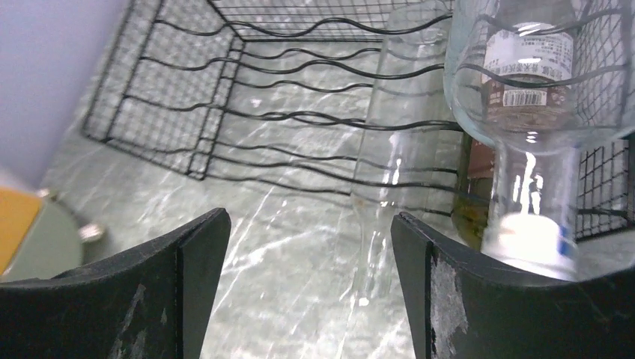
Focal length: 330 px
From the camera, how far is point x=427, y=22?
a: 35.7 centimetres b: 18.1 centimetres

a: 35.7 centimetres

distance from camera to point x=72, y=177?
a: 47.1 centimetres b: 25.2 centimetres c: 88.2 centimetres

a: 47.1 centimetres

How far is it from point x=80, y=247 over to point x=514, y=279?
a: 152.9 centimetres b: 46.2 centimetres c: 278.1 centimetres d: 84.1 centimetres

b: 46.2 centimetres

